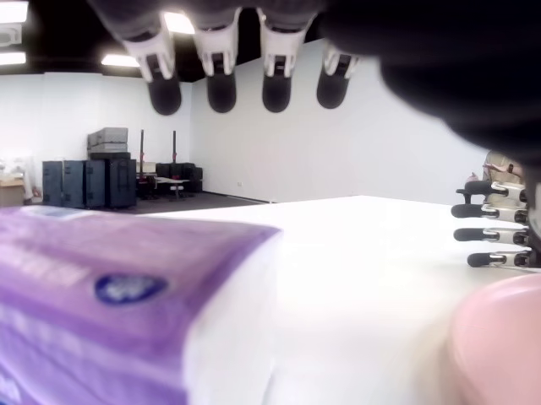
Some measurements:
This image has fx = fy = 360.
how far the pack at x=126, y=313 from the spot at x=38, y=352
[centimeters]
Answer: 2.1cm
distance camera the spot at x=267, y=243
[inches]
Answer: 4.0in
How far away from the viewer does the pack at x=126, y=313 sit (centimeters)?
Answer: 4.7cm
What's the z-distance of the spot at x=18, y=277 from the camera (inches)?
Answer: 2.0in
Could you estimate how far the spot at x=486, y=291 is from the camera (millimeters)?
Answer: 171mm
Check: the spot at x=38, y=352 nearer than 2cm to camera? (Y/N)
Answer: N
